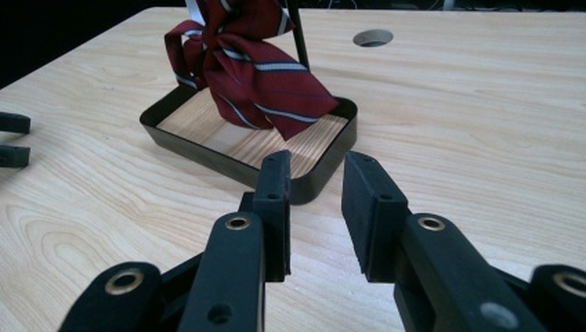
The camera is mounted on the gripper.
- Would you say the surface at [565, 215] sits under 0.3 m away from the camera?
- Yes.
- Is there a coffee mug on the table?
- No
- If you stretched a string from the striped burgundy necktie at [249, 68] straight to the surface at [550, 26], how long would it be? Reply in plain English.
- Close to 0.339 m.
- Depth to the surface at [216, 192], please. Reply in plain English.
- Estimated at 0.249 m.
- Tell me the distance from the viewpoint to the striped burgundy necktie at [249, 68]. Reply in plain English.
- Around 0.212 m.
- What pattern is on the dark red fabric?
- Diagonal stripes
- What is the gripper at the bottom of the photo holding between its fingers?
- Nothing
